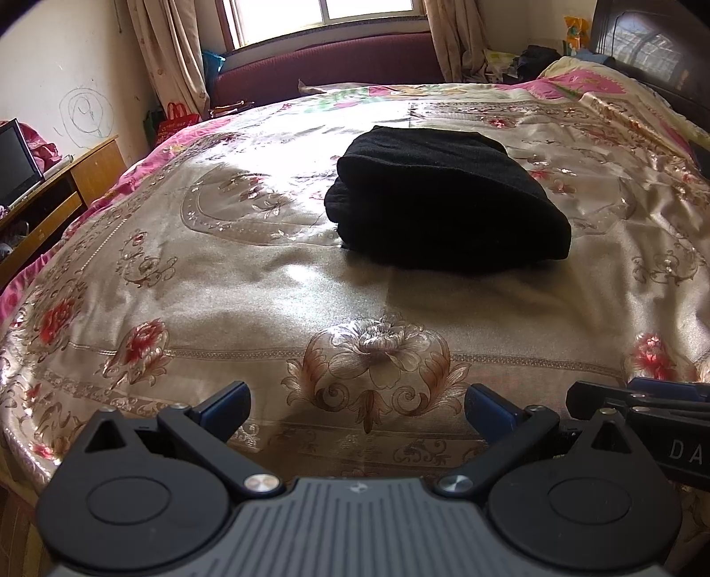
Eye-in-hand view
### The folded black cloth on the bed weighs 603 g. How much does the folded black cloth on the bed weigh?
603 g

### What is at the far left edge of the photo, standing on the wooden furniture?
It is a dark screen, like a monitor or small TV.

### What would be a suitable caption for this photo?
A robot gripper faces a folded black garment lying on a shiny floral bedspread in a sunlit bedroom.

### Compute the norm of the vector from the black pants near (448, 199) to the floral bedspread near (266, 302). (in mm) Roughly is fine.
155

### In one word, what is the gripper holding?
Nothing

